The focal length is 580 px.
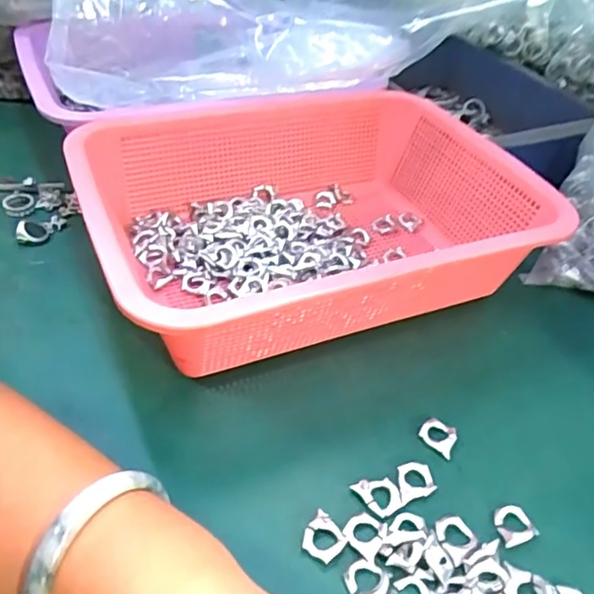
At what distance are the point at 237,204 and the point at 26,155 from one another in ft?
0.66

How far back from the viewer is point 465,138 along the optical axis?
459mm

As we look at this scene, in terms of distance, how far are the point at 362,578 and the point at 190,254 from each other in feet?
0.81

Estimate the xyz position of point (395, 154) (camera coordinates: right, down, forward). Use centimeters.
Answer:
(8.9, -12.9, 52.2)

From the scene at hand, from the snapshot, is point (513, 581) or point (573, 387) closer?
point (513, 581)

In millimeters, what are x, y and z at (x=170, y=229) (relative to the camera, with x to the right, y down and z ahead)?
(-98, -52, 445)

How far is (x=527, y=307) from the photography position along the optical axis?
0.43m

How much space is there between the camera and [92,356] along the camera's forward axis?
14.31 inches

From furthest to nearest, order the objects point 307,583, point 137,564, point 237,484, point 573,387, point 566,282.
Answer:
1. point 566,282
2. point 573,387
3. point 237,484
4. point 307,583
5. point 137,564

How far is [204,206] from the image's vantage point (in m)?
0.46

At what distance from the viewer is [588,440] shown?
0.35 meters

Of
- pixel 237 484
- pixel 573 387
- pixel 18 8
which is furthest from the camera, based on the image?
pixel 18 8

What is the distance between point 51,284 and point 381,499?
0.870 ft

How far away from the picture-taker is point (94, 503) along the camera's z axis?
0.704 ft

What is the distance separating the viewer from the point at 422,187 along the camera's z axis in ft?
1.64

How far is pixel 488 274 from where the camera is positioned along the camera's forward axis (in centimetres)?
40.4

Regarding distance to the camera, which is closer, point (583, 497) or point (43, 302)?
point (583, 497)

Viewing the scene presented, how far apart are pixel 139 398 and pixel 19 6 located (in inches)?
15.65

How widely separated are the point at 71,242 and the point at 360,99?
0.870ft

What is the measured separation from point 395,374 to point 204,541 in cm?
18.7

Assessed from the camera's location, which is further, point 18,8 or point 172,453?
point 18,8

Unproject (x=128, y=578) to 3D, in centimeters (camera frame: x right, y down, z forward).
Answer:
(-5.7, 9.5, 19.5)

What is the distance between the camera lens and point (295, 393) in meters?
0.35
